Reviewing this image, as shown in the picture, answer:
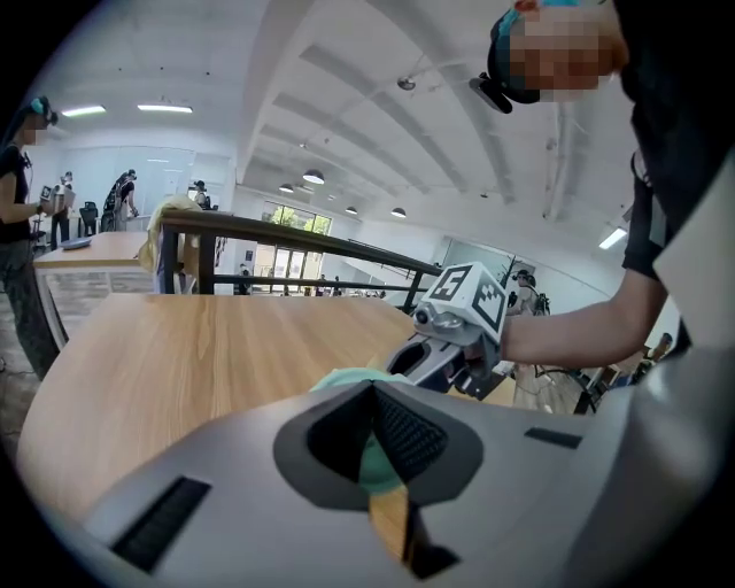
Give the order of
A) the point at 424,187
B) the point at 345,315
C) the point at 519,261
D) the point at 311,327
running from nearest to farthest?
the point at 311,327, the point at 345,315, the point at 519,261, the point at 424,187

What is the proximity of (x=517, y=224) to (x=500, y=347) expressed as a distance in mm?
5569

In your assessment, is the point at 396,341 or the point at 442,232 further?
the point at 442,232

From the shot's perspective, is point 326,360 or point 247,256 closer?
point 326,360

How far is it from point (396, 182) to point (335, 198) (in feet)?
7.88

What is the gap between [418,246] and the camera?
18.284ft

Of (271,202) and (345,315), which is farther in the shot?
(271,202)

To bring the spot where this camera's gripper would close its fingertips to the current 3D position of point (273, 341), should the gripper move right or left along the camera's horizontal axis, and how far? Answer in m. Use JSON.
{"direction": "left", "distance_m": 0.233}

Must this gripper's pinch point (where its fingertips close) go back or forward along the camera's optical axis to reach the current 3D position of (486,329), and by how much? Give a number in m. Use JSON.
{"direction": "forward", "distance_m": 0.034}

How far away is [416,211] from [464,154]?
2.63 m

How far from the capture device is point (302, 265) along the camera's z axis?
623.1cm

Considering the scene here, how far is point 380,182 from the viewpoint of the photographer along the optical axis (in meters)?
5.12

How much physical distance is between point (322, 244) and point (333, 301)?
0.876ft

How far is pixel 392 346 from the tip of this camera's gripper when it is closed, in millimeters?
453

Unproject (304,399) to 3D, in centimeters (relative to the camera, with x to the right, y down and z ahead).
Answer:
(-2.9, 4.8, 7.1)

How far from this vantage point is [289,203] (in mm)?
5499

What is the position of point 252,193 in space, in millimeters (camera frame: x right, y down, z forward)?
(-3852, -3464, 4697)

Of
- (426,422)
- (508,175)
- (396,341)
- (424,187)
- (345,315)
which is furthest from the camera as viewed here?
(424,187)

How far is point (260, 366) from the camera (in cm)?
30.0

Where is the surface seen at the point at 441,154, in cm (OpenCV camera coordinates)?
(176.3, -333.0, 319.5)

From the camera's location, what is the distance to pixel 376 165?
428.1cm

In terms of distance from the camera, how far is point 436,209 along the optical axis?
16.314 feet

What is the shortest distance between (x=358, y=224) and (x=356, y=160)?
2.97 m

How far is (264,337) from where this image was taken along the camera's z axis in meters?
0.39

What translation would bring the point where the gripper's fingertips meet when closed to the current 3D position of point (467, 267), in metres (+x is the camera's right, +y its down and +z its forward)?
(0.104, -0.086, 0.064)

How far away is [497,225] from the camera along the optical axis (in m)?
3.92

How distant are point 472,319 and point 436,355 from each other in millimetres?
48
